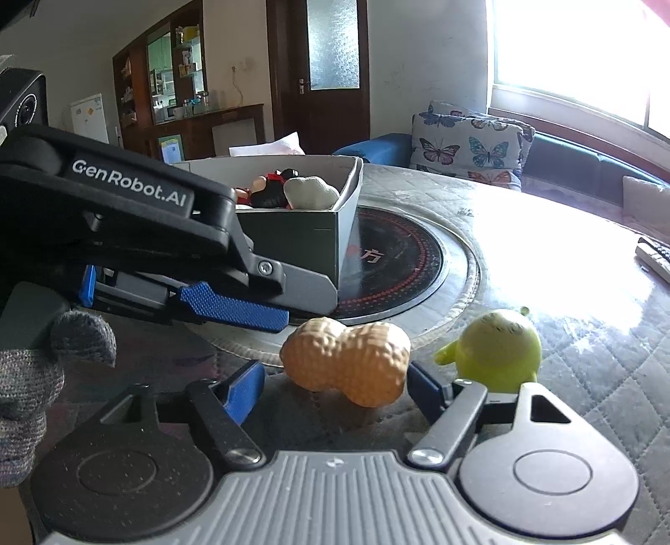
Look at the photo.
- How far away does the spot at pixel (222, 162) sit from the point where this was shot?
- 15.1in
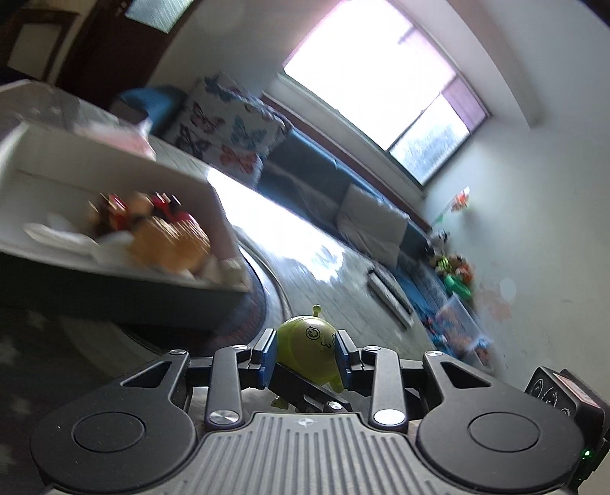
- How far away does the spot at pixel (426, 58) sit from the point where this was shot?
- 83.2in
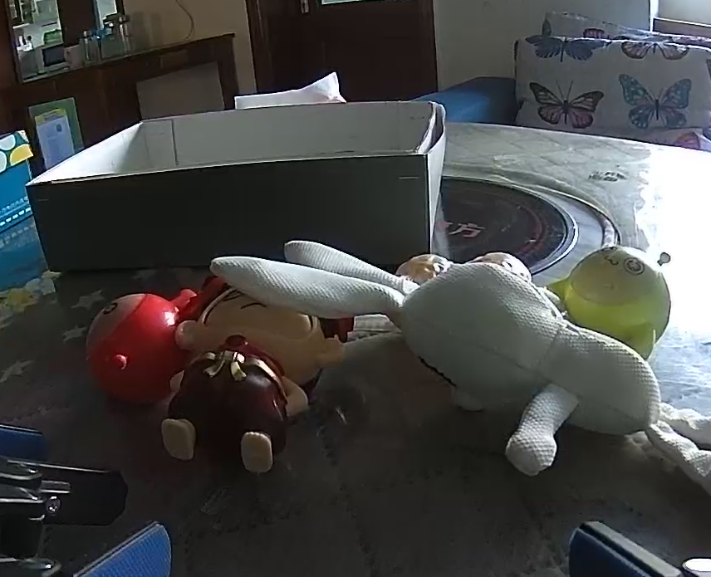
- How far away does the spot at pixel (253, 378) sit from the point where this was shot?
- 8.0in
